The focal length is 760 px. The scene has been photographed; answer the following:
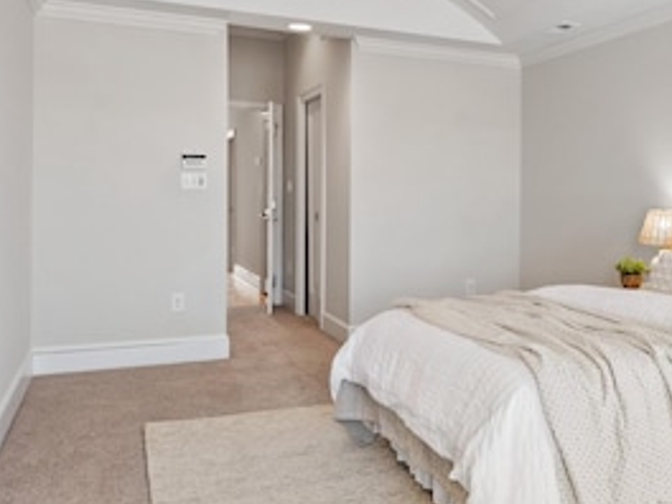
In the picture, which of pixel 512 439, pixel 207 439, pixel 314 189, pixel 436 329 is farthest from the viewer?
pixel 314 189

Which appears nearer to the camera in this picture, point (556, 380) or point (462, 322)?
point (556, 380)

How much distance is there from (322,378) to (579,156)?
2394mm

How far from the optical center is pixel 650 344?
233 cm

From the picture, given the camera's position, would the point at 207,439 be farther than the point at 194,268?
No

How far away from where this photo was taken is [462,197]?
602cm

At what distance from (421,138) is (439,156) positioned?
21cm

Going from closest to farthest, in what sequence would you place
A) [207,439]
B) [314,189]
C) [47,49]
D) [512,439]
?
1. [512,439]
2. [207,439]
3. [47,49]
4. [314,189]

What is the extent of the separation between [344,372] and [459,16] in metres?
3.06

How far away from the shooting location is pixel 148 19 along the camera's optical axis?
534cm

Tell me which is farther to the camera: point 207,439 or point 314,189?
point 314,189

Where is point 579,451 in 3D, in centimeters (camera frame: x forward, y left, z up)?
(209, -69, -56)

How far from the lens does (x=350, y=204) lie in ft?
19.1

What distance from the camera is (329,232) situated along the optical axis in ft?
21.1

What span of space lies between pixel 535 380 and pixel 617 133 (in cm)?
322

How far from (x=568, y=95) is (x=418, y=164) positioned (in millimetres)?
1282

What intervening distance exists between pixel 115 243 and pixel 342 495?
2970 millimetres

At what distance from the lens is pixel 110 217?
5438mm

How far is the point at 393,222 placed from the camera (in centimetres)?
587

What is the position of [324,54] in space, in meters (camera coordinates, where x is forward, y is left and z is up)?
(6.42, 0.07, 1.67)

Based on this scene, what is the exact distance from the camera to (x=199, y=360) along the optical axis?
222 inches

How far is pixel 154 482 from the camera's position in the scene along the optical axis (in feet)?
11.1

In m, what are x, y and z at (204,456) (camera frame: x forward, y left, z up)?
(3.64, 0.55, -0.91)
